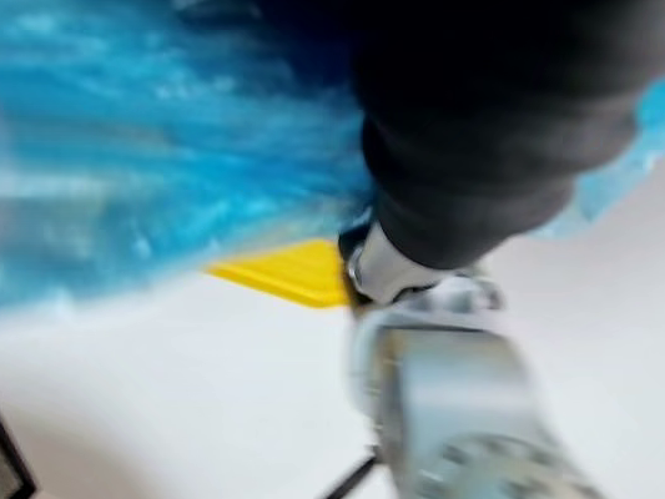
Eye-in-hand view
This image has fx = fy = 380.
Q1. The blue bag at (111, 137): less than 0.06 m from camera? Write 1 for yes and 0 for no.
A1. 0

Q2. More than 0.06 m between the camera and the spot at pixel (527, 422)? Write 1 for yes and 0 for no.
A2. 1

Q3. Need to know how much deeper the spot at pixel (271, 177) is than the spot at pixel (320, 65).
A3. approximately 0.026 m

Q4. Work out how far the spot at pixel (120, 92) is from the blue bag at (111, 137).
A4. approximately 0.011 m

